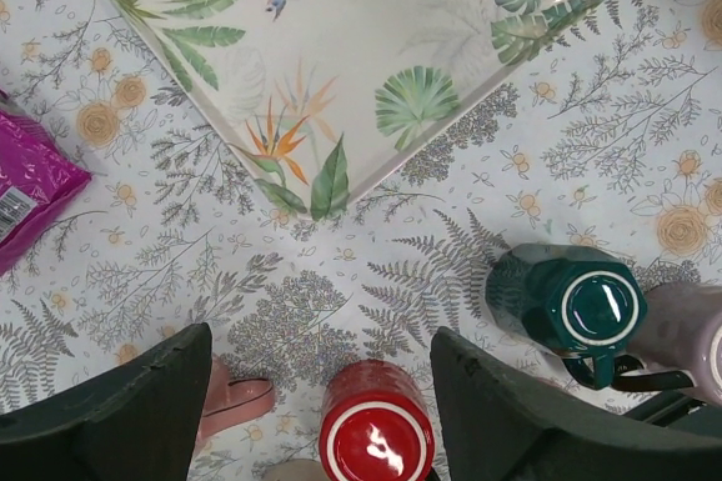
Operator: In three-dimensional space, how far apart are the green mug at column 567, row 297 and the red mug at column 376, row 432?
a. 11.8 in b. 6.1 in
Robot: b
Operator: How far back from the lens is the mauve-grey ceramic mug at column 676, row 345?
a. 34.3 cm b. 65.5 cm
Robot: a
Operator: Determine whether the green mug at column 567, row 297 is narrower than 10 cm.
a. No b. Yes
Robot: b
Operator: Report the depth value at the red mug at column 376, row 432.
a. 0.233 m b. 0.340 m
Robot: b
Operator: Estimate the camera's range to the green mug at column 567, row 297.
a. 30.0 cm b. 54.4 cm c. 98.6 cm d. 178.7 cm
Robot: a
